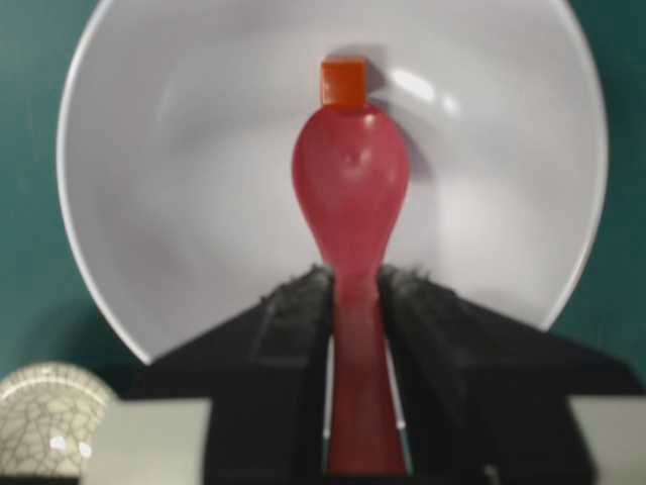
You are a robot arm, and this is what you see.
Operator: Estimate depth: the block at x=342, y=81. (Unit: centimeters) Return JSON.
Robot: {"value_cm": 21.0}
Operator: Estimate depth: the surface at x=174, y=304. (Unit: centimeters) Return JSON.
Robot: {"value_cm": 21.2}
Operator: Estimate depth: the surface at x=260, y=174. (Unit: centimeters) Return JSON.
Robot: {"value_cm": 24.1}
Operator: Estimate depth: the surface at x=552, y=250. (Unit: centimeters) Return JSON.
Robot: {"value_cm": 19.1}
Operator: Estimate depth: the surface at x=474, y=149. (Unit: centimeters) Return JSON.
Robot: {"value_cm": 22.5}
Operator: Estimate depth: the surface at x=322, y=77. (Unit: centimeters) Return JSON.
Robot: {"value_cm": 21.1}
